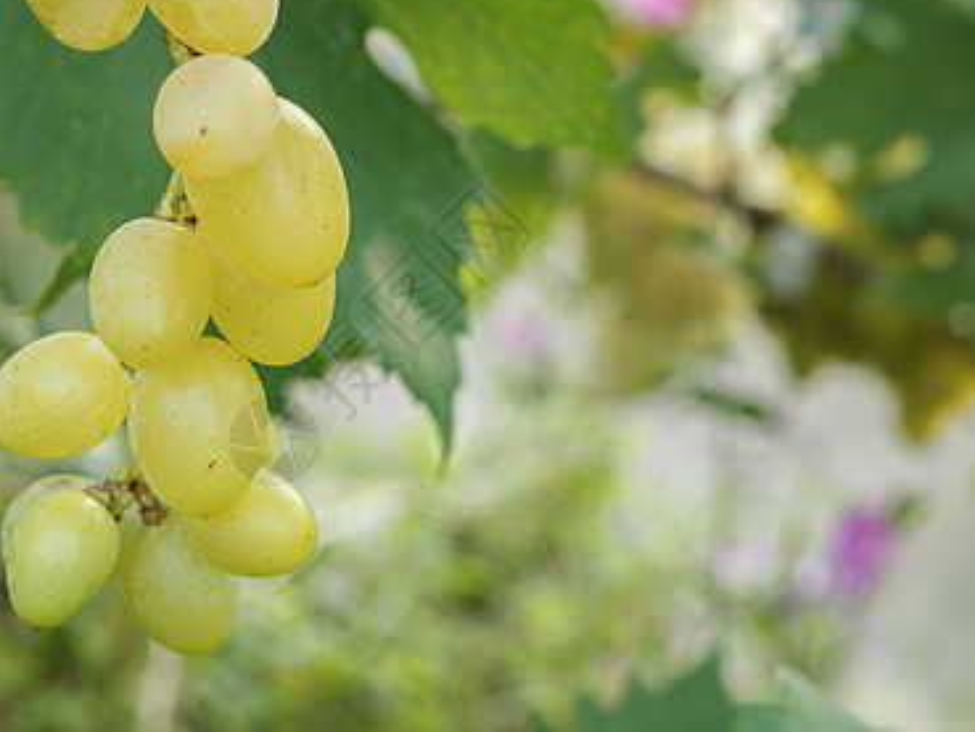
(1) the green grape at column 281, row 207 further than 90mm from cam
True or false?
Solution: true
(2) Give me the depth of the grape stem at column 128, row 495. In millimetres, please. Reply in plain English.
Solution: The depth at the grape stem at column 128, row 495 is 243mm.
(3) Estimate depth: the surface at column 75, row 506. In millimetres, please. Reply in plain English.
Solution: From the look of it, the surface at column 75, row 506 is 234mm from the camera.
